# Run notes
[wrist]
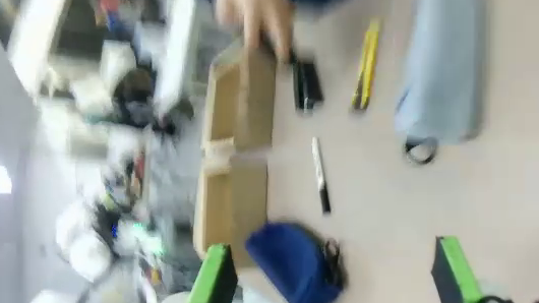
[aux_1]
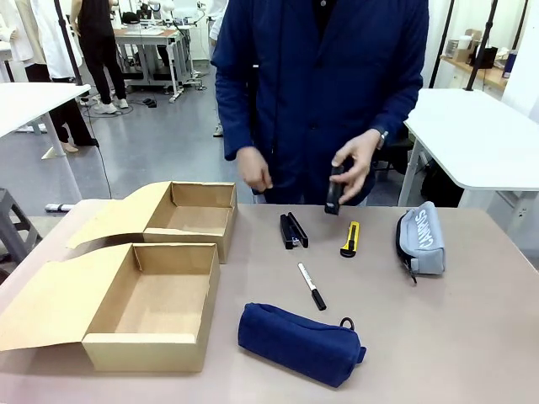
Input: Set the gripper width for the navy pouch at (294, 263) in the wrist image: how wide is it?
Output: 118 mm.
